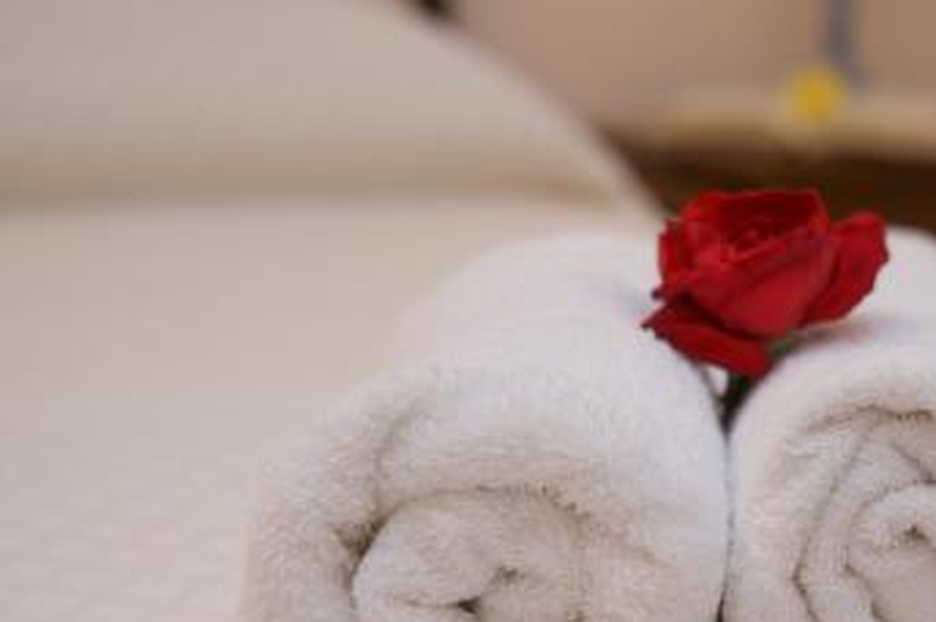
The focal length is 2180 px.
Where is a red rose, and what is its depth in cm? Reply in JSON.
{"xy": [759, 274], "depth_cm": 66.0}
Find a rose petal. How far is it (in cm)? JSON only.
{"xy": [770, 287], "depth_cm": 66.0}
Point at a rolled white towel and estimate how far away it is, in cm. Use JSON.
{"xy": [495, 533], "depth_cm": 59.5}
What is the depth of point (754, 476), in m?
0.61
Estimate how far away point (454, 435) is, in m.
0.59
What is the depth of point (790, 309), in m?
0.66
